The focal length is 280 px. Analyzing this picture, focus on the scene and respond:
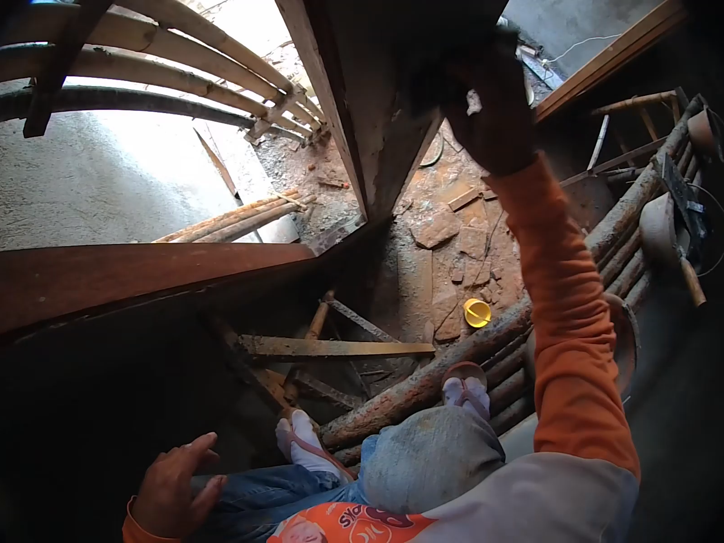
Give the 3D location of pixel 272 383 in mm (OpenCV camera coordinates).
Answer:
(-219, 274, 621)

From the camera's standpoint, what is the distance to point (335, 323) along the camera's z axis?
155.1 centimetres

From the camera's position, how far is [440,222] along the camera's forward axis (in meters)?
1.94

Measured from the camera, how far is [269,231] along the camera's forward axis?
79.49 inches

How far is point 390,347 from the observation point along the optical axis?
3.742 ft

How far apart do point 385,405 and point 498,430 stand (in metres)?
0.28

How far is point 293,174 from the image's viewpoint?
2020 millimetres

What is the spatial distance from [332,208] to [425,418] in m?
1.90

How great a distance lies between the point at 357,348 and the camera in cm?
94.2

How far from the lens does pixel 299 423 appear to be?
49.9 cm

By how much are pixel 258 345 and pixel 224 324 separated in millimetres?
103

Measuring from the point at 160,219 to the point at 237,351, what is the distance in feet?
2.66

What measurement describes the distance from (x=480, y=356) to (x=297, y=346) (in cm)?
46.4

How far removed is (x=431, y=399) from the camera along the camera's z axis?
49.5 cm

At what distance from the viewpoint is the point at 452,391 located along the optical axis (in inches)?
18.24

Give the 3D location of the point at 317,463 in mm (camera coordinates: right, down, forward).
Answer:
(-86, 376, 445)

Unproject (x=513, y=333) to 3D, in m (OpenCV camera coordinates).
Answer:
(0.295, 0.119, 0.475)
